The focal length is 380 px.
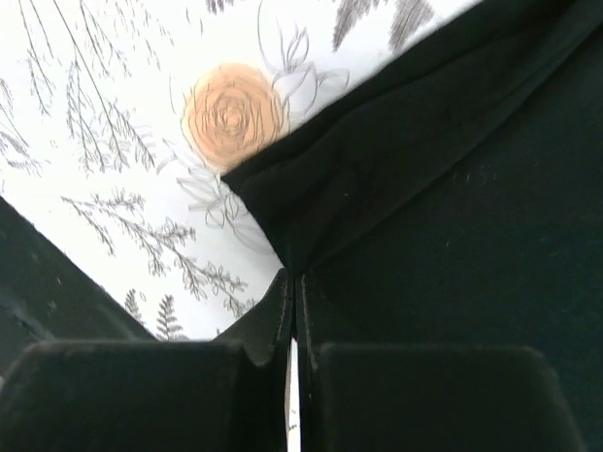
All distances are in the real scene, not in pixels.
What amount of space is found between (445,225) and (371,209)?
0.095 ft

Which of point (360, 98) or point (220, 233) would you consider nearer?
point (360, 98)

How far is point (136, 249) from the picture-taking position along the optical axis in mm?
177

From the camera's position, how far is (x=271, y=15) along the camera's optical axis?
126 millimetres

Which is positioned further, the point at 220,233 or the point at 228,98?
the point at 220,233

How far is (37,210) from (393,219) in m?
0.165

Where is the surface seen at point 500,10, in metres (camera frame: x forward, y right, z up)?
(0.113, 0.059, 0.065)

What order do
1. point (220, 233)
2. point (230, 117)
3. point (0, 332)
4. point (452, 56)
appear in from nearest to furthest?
point (452, 56) < point (230, 117) < point (220, 233) < point (0, 332)

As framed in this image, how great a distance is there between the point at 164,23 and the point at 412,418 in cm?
14.7

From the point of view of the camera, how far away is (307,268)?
0.543 ft

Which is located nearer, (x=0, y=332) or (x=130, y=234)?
(x=130, y=234)

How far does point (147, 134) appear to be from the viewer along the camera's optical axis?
15.2cm

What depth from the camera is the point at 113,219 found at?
0.173 meters

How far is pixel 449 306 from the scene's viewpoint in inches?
6.30

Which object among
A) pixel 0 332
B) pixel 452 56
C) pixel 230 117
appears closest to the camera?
pixel 452 56

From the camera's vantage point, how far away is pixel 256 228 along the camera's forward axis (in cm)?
15.9

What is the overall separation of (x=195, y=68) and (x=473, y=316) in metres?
0.148

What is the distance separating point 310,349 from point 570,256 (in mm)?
121

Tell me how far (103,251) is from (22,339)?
0.098m

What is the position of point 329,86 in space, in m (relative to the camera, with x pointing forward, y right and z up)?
(0.131, 0.010, 0.048)

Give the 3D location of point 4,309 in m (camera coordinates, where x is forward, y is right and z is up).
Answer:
(0.214, -0.170, -0.048)

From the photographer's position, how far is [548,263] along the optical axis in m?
0.145

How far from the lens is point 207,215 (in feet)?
0.530
